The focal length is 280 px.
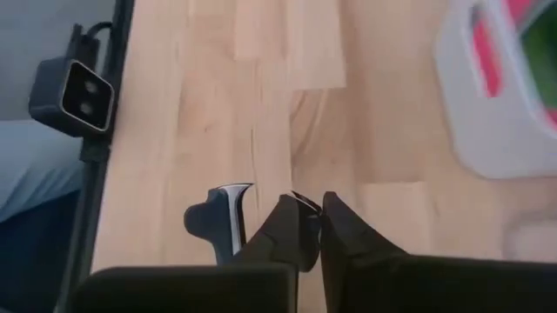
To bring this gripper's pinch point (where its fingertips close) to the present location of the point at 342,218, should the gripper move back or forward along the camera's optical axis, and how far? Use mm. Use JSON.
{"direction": "back", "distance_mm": 27}

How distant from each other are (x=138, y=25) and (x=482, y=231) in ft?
1.087

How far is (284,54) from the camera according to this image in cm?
24.1

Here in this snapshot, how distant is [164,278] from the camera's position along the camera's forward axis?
0.115ft

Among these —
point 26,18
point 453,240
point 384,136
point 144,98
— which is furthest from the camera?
point 26,18

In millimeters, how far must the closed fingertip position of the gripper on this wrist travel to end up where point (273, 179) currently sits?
103

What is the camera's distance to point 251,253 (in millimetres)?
62

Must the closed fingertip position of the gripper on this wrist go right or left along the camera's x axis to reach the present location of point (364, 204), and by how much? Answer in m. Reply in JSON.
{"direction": "right", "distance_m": 0.051}

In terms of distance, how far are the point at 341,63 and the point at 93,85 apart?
196 mm

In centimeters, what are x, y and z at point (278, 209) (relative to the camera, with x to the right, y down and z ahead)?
(0.1, 1.6, 8.9)

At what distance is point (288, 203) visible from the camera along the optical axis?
0.096 m

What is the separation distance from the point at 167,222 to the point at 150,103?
10.3 centimetres

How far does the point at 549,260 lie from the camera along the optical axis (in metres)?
0.176

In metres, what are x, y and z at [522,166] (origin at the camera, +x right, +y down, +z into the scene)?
(0.142, 0.004, 0.161)

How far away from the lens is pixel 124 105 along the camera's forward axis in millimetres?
244

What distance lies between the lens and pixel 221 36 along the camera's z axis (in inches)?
9.99

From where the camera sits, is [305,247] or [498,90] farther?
[498,90]

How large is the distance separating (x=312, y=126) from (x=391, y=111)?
6.1cm

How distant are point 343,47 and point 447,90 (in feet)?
0.289

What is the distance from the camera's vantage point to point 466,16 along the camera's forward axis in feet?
0.553

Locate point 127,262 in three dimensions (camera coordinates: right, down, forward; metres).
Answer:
(-0.109, 0.076, 0.205)

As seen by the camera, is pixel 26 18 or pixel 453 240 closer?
pixel 453 240

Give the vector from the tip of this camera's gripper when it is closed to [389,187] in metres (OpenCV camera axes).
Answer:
(0.070, 0.002, 0.091)

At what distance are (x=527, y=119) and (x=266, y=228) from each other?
13.9 cm

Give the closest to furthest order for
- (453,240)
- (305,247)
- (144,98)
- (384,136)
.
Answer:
(305,247)
(453,240)
(384,136)
(144,98)

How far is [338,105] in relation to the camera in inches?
8.76

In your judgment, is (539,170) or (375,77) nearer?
(539,170)
